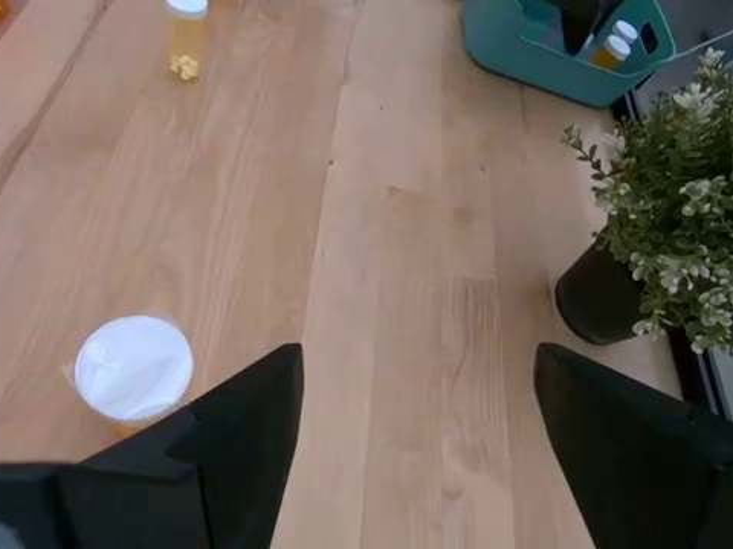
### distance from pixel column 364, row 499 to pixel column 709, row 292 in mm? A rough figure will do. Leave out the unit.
203

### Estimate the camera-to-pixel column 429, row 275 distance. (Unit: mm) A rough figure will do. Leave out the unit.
355

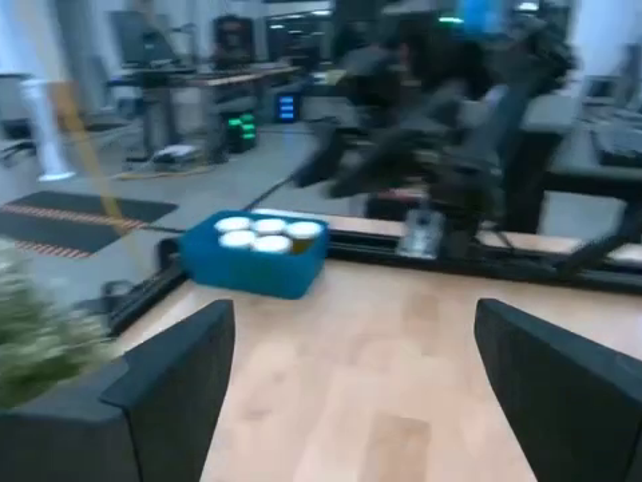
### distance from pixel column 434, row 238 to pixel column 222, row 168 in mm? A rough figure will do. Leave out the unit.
3815

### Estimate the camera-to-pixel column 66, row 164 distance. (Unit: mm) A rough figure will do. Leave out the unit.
4183

